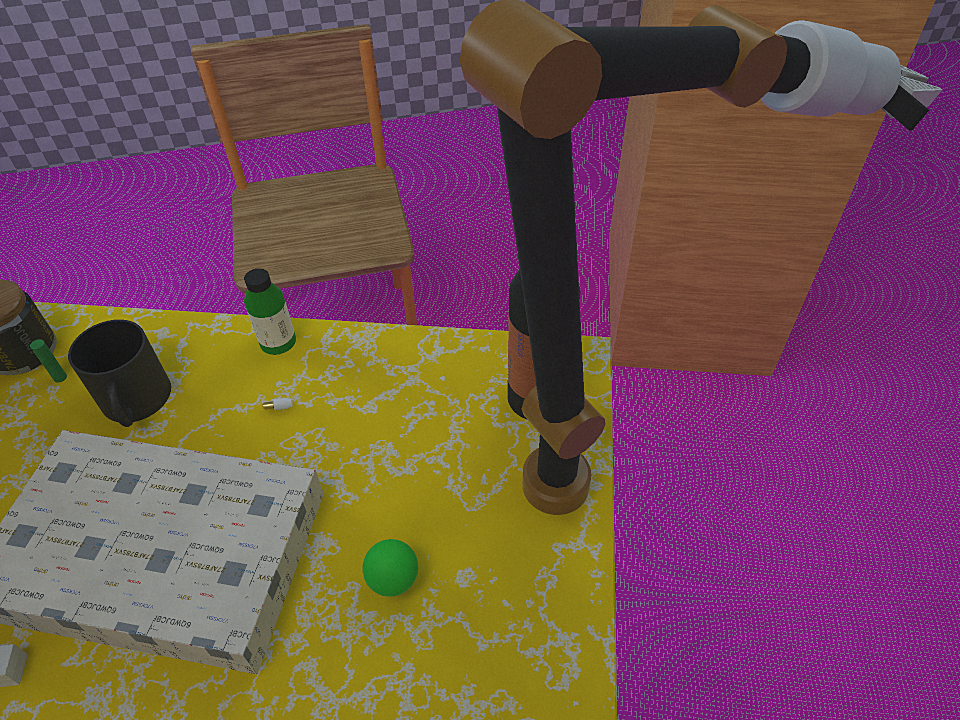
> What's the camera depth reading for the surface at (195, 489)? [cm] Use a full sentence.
The surface at (195, 489) sits 80.5 cm from the camera.
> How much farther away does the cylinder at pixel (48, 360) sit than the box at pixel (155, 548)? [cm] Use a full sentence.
How much farther the cylinder at pixel (48, 360) is than the box at pixel (155, 548) from the camera: 18.3 cm.
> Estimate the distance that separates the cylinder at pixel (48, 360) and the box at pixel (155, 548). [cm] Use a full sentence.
From the cylinder at pixel (48, 360) to the box at pixel (155, 548) it is 33.9 cm.
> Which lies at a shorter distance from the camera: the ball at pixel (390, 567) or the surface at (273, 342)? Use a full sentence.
Between the surface at (273, 342) and the ball at pixel (390, 567), the nearer to the camera turns out to be the ball at pixel (390, 567).
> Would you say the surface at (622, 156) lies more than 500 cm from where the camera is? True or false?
False
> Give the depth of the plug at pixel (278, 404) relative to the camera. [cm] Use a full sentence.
Looking through the camera, the plug at pixel (278, 404) is about 92.8 cm away.
